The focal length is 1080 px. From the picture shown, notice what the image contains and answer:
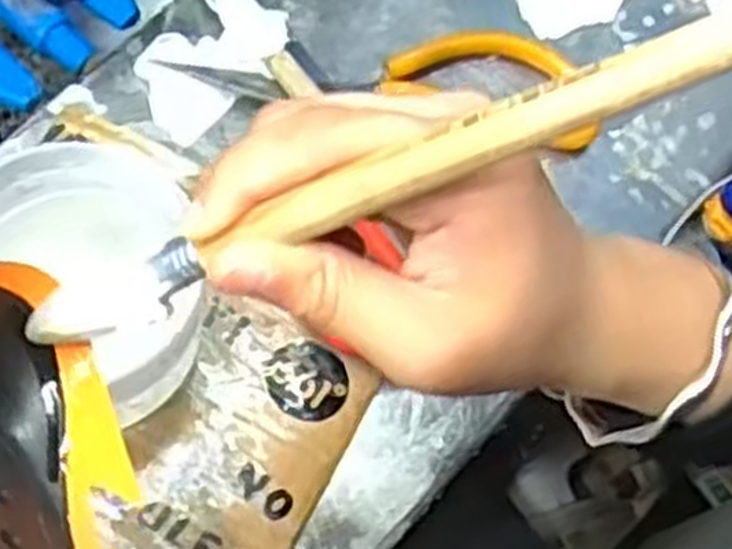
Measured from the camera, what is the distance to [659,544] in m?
1.142

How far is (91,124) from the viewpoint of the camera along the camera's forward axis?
46.8cm

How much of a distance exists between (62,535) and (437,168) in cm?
13.6

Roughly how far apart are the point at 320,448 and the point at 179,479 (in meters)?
0.058

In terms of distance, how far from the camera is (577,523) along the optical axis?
1.169 metres

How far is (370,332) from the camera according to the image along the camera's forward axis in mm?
246

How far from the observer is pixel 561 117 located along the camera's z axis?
0.207 m

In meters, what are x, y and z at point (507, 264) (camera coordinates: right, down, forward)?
(0.031, -0.002, 0.247)

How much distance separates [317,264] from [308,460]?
195 millimetres

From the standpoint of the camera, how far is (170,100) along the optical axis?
19.03 inches

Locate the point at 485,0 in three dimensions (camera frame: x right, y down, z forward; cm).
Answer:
(5.6, -13.2, 54.5)

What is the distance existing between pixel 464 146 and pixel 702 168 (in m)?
0.340

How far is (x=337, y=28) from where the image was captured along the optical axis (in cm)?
52.2

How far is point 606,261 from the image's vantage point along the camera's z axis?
11.03 inches

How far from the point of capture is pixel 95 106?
481 millimetres

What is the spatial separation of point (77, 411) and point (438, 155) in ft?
0.423

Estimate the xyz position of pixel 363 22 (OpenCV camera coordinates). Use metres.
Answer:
(-0.003, -0.119, 0.527)

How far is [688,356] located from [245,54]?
0.269 m
